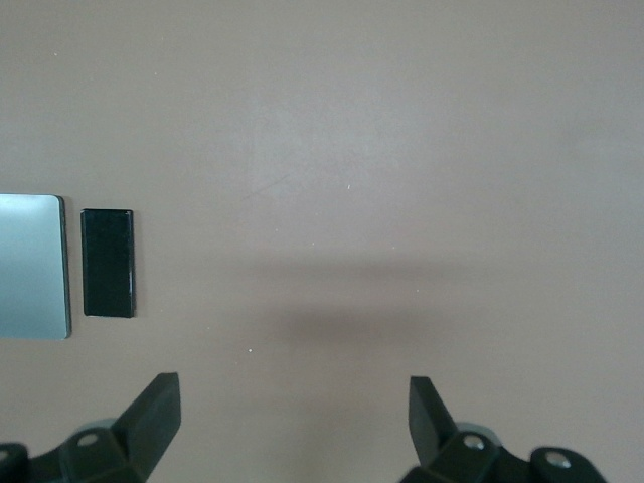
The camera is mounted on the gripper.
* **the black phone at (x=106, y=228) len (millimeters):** 156
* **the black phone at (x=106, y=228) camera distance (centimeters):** 55.0
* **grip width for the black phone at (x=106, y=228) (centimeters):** 7.6
